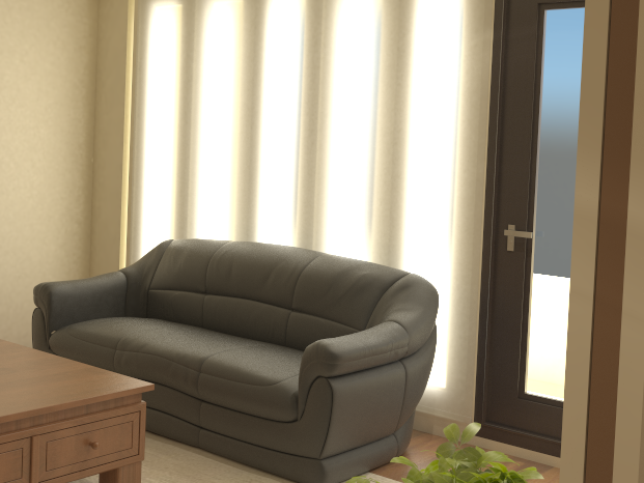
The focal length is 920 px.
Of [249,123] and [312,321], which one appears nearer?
[312,321]

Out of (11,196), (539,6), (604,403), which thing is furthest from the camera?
(11,196)

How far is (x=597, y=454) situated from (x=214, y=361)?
3394 mm

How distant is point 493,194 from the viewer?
180 inches

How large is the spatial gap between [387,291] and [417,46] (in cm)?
131

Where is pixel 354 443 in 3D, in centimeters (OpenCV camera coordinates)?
(15, 90, 416)

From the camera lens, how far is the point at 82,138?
6690mm

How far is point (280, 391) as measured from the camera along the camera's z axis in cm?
415

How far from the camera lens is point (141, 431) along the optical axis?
388 centimetres

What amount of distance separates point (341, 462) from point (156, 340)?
4.21 ft

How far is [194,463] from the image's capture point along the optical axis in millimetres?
4356

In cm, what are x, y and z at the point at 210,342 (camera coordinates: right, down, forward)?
(-57, 51, 477)

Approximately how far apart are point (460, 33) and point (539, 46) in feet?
1.43

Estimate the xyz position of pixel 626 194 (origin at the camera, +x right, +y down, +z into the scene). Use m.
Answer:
(0.39, -0.06, 1.16)

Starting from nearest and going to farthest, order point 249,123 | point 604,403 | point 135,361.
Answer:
1. point 604,403
2. point 135,361
3. point 249,123

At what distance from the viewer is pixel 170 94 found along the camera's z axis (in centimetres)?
615

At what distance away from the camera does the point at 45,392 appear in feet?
12.2

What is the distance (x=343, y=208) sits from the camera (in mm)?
5202

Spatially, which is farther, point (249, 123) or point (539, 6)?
point (249, 123)

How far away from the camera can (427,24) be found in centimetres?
476

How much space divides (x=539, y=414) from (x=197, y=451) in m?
1.67

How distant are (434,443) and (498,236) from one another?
111 cm
